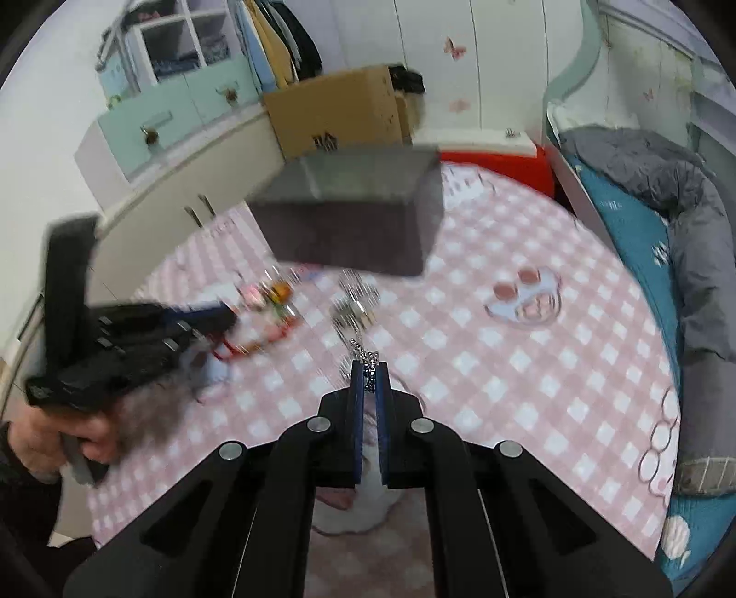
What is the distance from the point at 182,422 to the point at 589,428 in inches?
10.33

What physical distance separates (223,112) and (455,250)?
1.120m

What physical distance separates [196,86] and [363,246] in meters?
1.065

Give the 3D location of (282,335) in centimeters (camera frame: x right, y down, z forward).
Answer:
(-6.1, 2.5, 19.8)

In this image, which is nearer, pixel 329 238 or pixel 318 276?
pixel 329 238

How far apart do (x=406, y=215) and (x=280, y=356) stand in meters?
0.124

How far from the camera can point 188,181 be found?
2.290 ft

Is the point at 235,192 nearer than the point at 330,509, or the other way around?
the point at 330,509

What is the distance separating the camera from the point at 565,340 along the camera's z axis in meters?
0.147

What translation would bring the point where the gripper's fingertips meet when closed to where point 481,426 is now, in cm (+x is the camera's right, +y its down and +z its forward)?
(5.8, 2.9, 0.0)

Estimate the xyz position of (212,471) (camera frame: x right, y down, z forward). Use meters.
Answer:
(-0.040, 0.045, 0.056)

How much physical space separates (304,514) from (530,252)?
0.228m

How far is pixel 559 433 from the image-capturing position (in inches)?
4.48

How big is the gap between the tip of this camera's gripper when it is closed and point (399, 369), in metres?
0.038

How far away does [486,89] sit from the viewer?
3.710ft

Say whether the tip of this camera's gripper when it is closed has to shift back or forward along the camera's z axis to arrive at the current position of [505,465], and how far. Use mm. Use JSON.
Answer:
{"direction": "back", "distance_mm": 68}

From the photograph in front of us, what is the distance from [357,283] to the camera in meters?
0.217

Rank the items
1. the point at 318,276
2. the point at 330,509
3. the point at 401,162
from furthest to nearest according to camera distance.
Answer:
the point at 318,276 → the point at 401,162 → the point at 330,509

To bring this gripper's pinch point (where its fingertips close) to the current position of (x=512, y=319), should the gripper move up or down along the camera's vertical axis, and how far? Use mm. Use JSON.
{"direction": "up", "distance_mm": 24}

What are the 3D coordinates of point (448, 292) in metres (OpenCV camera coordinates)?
(0.057, -0.006, 0.193)

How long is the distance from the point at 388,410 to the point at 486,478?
0.129 feet

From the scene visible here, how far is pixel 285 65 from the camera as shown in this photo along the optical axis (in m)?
0.935

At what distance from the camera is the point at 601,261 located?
178 mm

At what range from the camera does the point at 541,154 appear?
3.560ft

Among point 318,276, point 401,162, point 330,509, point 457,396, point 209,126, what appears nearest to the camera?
point 330,509

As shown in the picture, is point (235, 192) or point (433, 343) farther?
point (235, 192)

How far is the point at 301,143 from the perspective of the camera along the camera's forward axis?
1003mm
